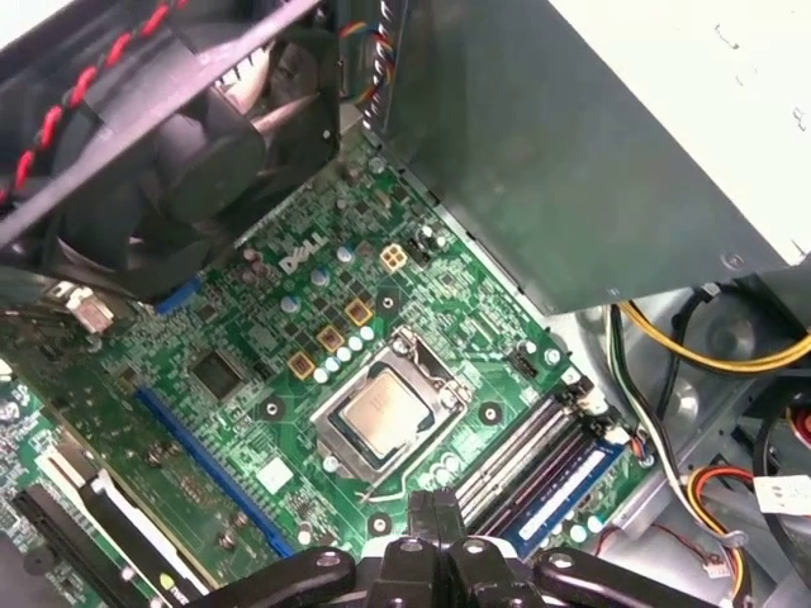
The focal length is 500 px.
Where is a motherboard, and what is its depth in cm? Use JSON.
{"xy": [350, 366], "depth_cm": 24.4}
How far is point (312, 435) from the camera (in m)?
0.240
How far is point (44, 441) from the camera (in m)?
0.225
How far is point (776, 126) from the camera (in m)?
0.123
